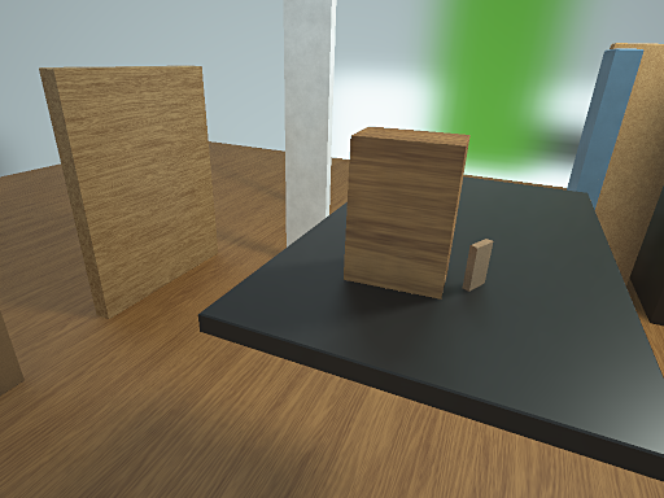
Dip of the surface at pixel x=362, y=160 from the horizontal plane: 90 degrees
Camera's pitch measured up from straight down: 65 degrees
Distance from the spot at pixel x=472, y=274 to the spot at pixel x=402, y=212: 14 cm
